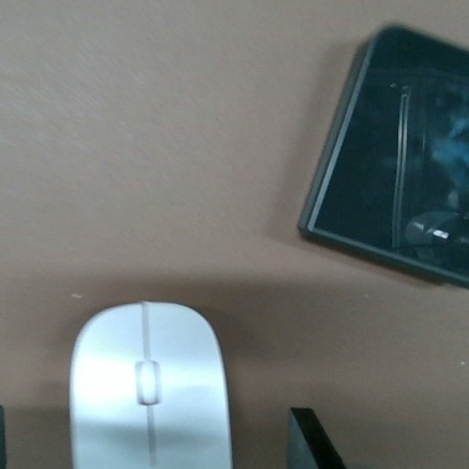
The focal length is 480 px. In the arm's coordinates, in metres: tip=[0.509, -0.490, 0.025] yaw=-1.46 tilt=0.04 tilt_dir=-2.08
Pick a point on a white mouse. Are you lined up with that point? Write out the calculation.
White mouse: at (150, 418)
Going straight down, the gripper lands at: (147, 419)
Gap right in the image ≈ 0.001 m
Gap up in the image ≈ 0.002 m
Image right, in the arm's axes = (cos(yaw), sin(yaw)) = (cos(-1.46), sin(-1.46)) = (0.111, -0.994)
Image up, in the arm's axes = (-sin(yaw), cos(yaw)) = (0.994, 0.111)
Move = gap right * image right + gap up * image up = 0.001 * (0.111, -0.994) + 0.002 * (0.994, 0.111) = (0.002, -0.001) m
Target = tip + move = (0.509, -0.490) + (0.002, -0.001) = (0.511, -0.491) m
Length of the move = sqrt(0.002^2 + (-0.001)^2) = 0.002 m
Lined up (within 0.02 m)? 0.002 < 0.02, so yes
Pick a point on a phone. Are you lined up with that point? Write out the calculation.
Phone: at (426, 173)
Going straight down, the gripper lands at: (147, 419)
Gap right in the image ≈ 0.100 m
Gap up in the image ≈ 0.082 m
Image right, in the arm's axes = (cos(yaw), sin(yaw)) = (cos(-1.46), sin(-1.46)) = (0.111, -0.994)
Image up, in the arm's axes = (-sin(yaw), cos(yaw)) = (0.994, 0.111)
Move = gap right * image right + gap up * image up = 0.100 * (0.111, -0.994) + 0.082 * (0.994, 0.111) = (0.093, -0.090) m
Target = tip + move = (0.509, -0.490) + (0.093, -0.090) = (0.602, -0.580) m
Length of the move = sqrt(0.093^2 + (-0.090)^2) = 0.129 m
Lined up (within 0.02 m)? 0.129 >= 0.02, so no
